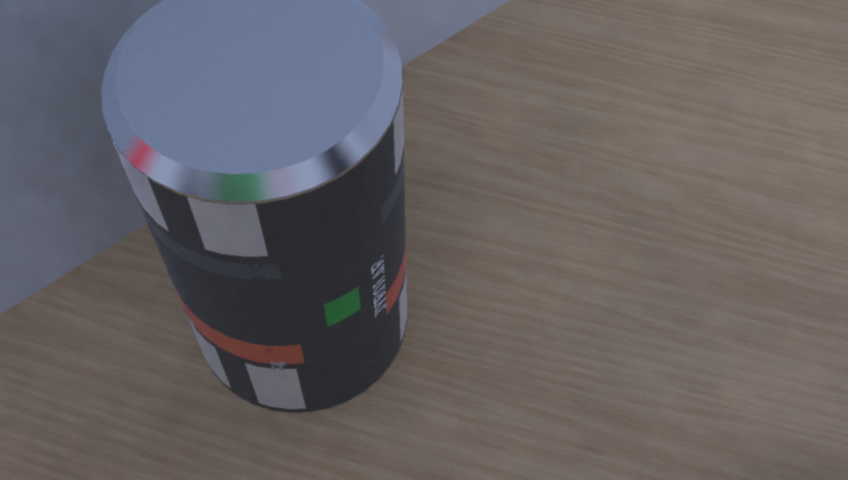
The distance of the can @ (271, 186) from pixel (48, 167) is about 11.8 centimeters.
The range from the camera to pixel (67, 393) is 30.7 centimeters.
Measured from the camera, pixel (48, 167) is 29.0 centimeters away.
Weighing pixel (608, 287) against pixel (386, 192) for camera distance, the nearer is pixel (386, 192).
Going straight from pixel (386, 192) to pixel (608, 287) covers 12.2 centimeters.
